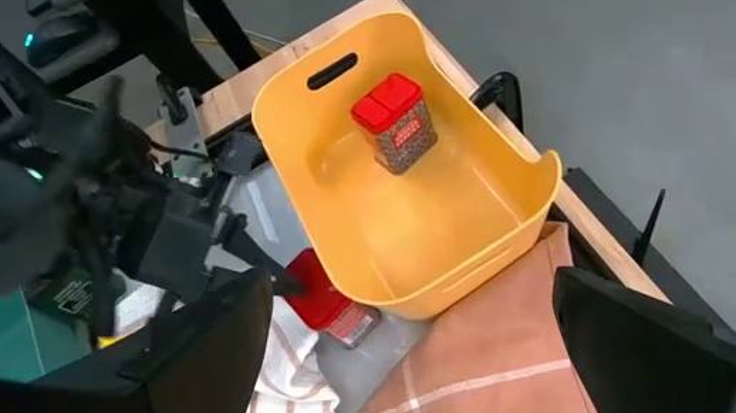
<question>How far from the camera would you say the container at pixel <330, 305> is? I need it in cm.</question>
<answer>Approximately 36.8 cm</answer>
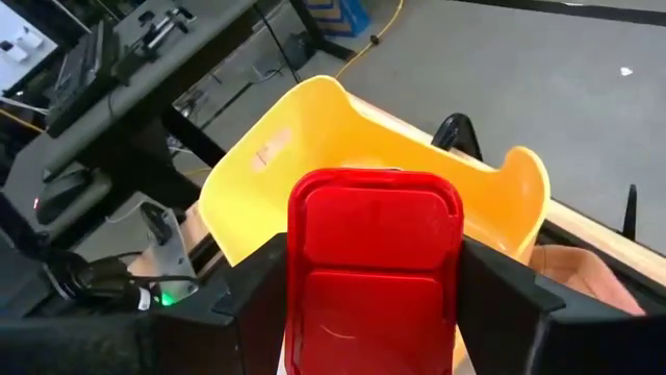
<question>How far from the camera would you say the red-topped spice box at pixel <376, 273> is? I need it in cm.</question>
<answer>Approximately 8.9 cm</answer>
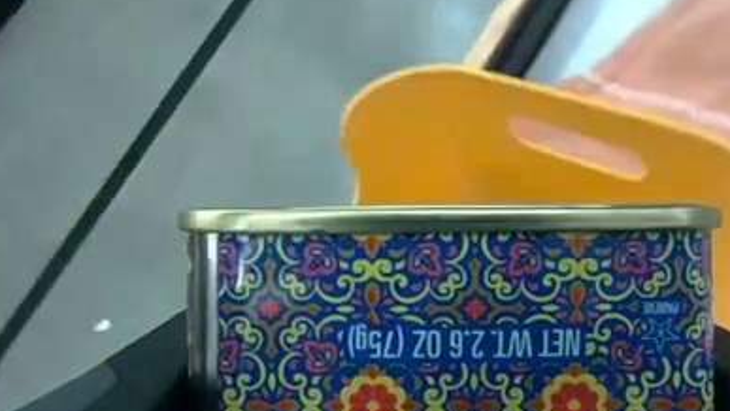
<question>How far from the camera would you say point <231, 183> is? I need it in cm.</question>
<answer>Approximately 168.4 cm</answer>
